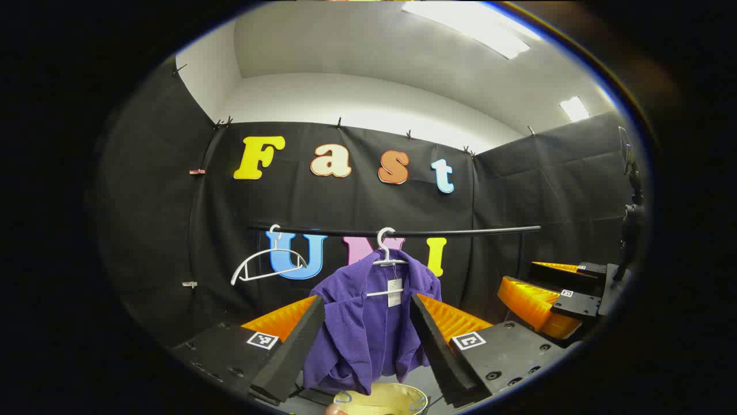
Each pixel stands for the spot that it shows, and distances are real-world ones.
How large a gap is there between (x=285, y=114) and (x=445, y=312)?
1948 mm

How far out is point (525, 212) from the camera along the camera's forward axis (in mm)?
754

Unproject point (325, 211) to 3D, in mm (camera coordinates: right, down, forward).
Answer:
(-226, 6, 968)

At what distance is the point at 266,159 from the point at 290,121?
38.3 cm

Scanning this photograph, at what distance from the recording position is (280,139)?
39.07 inches

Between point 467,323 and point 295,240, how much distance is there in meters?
0.91

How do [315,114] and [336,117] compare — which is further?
[315,114]

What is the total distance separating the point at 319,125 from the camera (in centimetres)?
110.5

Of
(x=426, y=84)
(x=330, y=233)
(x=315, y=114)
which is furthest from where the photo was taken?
(x=426, y=84)

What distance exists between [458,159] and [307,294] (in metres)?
1.49

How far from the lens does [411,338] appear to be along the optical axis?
0.39 metres

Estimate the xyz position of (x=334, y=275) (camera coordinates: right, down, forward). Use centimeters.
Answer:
(-7.5, 16.5, 38.9)

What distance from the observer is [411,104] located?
1855 mm

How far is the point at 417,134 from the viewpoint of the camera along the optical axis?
140.9 cm

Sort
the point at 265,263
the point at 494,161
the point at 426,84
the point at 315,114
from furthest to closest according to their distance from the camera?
the point at 426,84
the point at 315,114
the point at 494,161
the point at 265,263

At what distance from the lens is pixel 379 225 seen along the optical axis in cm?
102.6

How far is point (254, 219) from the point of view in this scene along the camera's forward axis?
849 mm

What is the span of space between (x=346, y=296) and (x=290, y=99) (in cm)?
206.4

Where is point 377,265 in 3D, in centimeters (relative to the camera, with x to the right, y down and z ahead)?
(2.4, 15.7, 44.9)

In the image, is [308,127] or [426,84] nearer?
[308,127]

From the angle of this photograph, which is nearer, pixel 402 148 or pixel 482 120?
pixel 402 148

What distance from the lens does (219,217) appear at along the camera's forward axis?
787 mm

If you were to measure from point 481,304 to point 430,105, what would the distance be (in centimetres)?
244.5
